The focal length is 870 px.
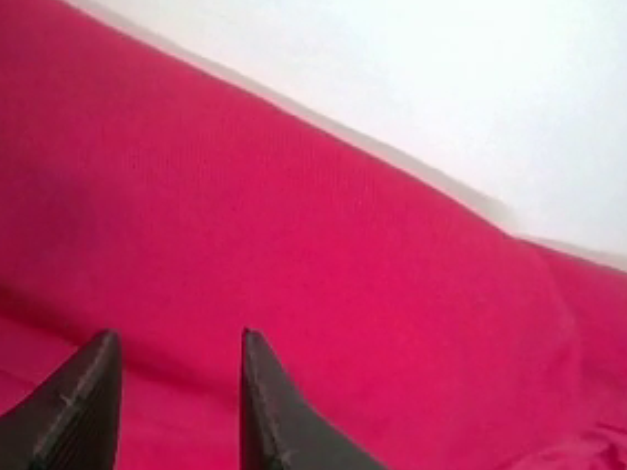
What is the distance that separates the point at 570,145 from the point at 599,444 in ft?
0.585

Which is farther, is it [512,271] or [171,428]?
[512,271]

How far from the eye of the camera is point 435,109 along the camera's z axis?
27.4 centimetres

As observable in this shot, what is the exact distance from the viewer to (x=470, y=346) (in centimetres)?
32.0

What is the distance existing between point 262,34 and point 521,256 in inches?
5.92

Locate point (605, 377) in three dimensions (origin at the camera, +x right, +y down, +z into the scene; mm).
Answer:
(128, 64, 402)

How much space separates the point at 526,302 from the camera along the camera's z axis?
1.090 feet

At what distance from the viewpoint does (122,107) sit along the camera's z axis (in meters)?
0.191

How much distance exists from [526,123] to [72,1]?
183 mm

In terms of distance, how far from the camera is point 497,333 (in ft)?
1.075

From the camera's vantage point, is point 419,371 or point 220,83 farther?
point 419,371

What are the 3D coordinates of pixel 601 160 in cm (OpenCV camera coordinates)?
(11.3, -2.9, 36.0)

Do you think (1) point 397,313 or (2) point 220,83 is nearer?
(2) point 220,83

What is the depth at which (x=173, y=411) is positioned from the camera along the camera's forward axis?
9.56 inches

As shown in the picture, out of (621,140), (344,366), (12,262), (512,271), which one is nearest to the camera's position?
(12,262)

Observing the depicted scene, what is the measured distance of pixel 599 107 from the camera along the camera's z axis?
0.340 metres

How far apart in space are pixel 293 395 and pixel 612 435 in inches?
14.21

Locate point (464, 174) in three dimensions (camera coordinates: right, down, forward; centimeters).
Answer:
(5.0, -2.0, 30.0)

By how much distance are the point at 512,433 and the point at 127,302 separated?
0.210 m

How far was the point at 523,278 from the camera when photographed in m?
0.326

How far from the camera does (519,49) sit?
0.953 ft

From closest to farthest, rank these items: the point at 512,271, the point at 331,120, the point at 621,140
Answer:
1. the point at 331,120
2. the point at 512,271
3. the point at 621,140

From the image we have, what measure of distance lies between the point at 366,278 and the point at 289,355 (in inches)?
1.34
